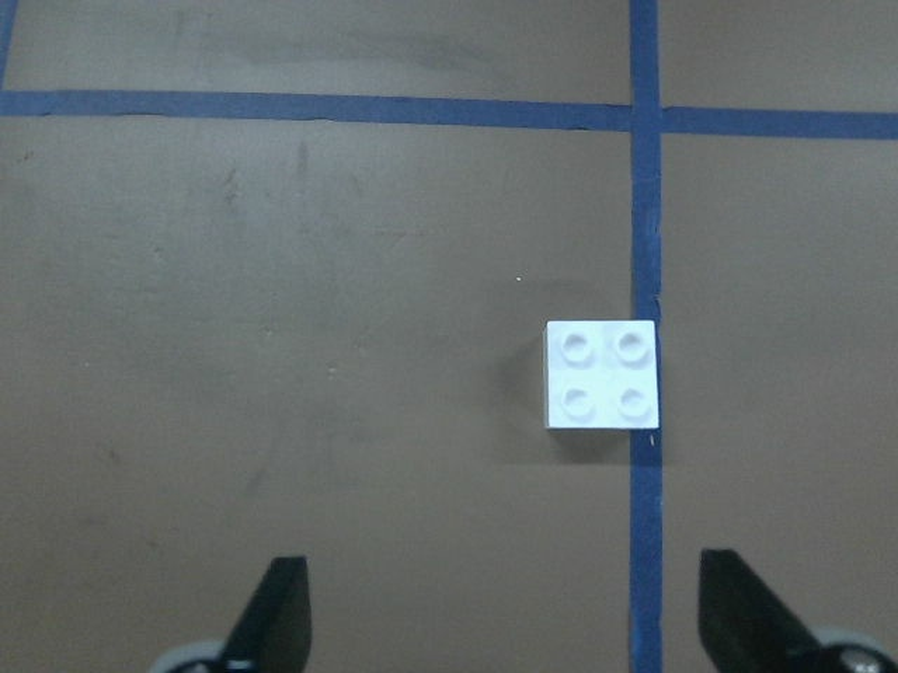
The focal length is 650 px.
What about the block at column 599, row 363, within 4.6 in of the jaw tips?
yes
